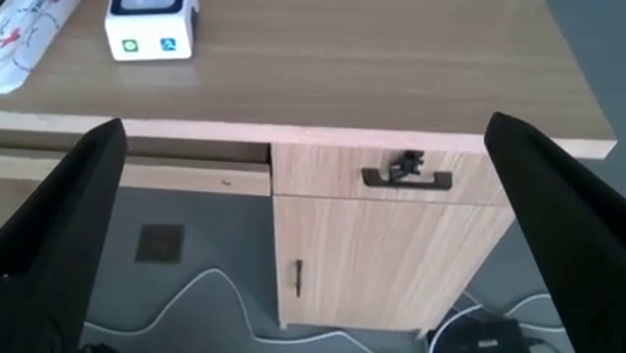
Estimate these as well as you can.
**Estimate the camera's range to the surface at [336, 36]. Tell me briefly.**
Somewhere near 55.0 cm.

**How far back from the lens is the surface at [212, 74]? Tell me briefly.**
I'd say 49.5 cm.

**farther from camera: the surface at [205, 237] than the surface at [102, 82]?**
yes

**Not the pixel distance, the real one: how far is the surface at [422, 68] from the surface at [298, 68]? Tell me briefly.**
Straight line: 13.9 cm.

